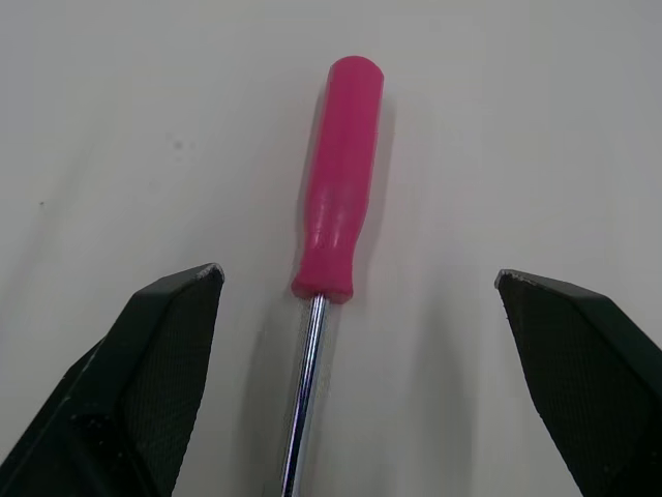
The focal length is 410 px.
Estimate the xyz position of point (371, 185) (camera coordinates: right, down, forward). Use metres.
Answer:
(0.013, -0.023, 0.143)

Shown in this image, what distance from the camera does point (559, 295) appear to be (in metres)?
0.076

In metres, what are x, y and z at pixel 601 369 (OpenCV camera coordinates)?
(0.043, 0.019, 0.065)

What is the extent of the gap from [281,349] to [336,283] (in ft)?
0.084

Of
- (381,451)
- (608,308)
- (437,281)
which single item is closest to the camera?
(608,308)

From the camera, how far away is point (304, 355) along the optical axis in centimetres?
11.5

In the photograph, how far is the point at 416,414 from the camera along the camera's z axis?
0.115 m

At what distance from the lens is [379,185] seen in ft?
0.470

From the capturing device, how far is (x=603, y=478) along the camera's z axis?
2.57 inches

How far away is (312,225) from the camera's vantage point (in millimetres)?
121

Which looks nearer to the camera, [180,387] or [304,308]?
[180,387]

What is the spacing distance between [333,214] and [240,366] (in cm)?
5.1

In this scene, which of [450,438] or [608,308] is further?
[450,438]

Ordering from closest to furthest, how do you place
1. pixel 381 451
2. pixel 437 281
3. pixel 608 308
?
pixel 608 308
pixel 381 451
pixel 437 281

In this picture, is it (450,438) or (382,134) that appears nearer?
(450,438)

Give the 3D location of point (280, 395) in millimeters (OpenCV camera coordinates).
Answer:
(-15, 40, 113)

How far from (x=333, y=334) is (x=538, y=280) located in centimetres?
5.8

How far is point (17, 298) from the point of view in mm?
116

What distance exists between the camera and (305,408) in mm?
109

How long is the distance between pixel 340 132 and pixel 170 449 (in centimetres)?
10.1

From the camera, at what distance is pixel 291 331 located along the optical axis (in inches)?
4.76

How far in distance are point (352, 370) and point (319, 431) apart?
0.019 m

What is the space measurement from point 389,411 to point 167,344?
70 millimetres
